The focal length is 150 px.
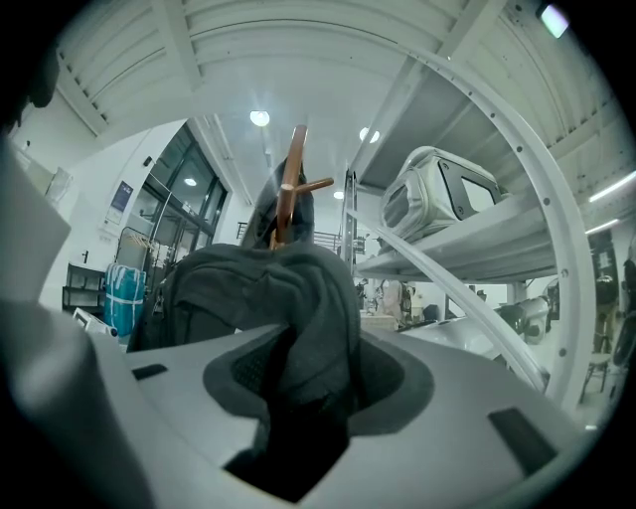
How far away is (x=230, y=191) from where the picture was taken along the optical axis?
16.785 feet

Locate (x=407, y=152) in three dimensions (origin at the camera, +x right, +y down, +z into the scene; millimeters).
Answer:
(346, -377, 454)

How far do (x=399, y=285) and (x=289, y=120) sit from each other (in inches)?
177.24

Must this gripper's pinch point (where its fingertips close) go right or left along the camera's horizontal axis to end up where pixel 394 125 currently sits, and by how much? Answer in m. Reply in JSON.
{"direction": "right", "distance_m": 0.256}

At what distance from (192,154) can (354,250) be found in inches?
204.09

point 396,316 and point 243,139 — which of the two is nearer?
point 396,316

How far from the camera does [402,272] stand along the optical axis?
58.9 cm

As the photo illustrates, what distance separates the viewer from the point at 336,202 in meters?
5.568

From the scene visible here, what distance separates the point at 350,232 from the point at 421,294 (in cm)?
363.1

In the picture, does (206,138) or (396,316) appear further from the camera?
(206,138)

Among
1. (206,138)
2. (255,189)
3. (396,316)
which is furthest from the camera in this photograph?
(255,189)

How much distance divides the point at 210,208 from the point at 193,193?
3.140 feet

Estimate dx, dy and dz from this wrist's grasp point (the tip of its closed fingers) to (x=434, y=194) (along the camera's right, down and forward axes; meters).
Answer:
(0.211, -0.153, 0.103)

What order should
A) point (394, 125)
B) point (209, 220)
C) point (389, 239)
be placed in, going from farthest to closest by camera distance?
point (209, 220) → point (394, 125) → point (389, 239)

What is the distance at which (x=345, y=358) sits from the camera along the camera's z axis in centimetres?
8.8

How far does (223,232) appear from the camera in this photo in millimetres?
4986

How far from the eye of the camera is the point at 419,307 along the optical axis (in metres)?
2.954

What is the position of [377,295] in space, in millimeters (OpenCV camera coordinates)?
(954, 689, 2215)

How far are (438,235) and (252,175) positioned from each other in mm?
5807

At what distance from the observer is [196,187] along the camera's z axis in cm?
359.5

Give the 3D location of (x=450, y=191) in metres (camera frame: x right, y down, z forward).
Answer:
(0.241, -0.109, 0.204)

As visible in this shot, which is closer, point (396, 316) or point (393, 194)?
point (393, 194)

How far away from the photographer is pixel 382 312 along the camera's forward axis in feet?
6.643

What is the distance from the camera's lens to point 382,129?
0.407m

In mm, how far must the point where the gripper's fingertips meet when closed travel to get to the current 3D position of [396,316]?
2318

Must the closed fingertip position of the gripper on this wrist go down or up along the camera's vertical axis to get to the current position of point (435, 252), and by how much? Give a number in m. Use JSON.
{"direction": "up", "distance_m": 0.053}

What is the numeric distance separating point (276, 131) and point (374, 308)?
4.682m
